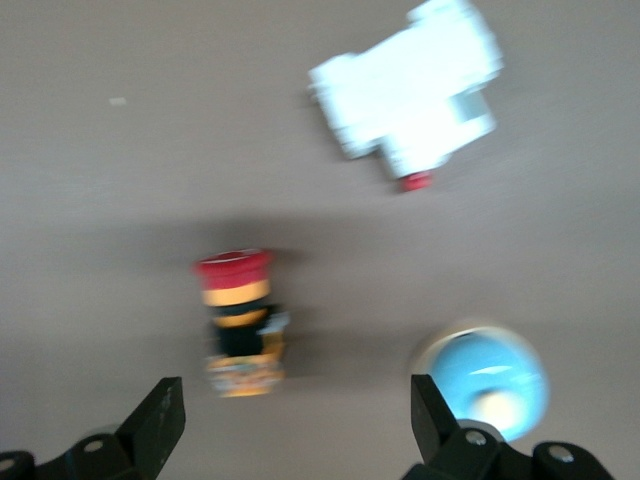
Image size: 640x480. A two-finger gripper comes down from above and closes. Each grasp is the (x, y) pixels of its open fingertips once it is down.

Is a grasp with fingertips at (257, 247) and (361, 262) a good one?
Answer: No

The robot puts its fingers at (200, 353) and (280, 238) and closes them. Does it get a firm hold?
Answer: Yes

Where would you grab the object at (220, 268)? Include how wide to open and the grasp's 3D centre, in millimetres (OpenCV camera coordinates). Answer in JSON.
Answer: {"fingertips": [[200, 319], [303, 313]], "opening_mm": 61, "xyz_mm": [-41, 44, 226]}

